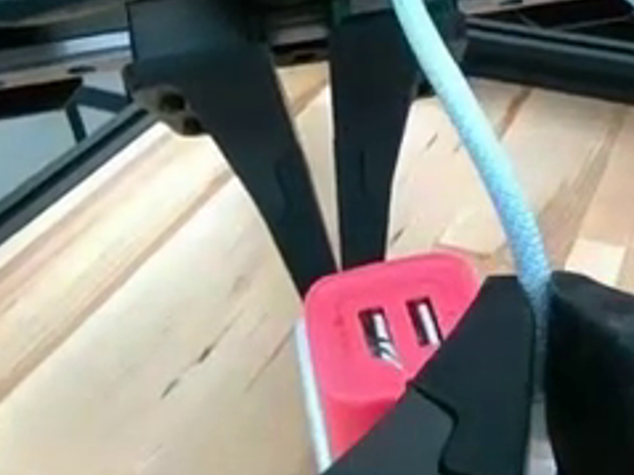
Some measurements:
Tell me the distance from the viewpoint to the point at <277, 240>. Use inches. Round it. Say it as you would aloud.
Seven inches.

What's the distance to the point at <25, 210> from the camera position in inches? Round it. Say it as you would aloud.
Thirteen inches.

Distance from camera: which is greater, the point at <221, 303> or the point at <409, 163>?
The point at <409, 163>.

